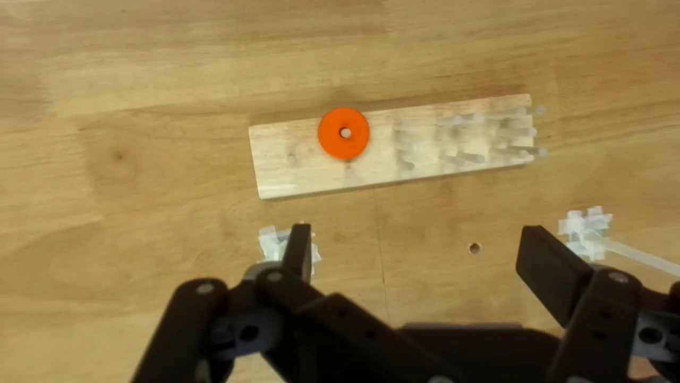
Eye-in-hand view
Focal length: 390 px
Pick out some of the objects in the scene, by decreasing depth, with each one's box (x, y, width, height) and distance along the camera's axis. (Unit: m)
white plastic stick: [584, 233, 96, 45], 0.340 m
white plastic stick: [497, 127, 40, 10], 0.303 m
white plastic stick: [484, 107, 44, 13], 0.299 m
white plastic stick: [456, 152, 30, 11], 0.298 m
white plastic stick: [453, 113, 31, 13], 0.297 m
wooden peg board: [249, 94, 285, 105], 0.293 m
white plastic stick: [394, 141, 19, 11], 0.292 m
orange ring: [318, 107, 51, 53], 0.276 m

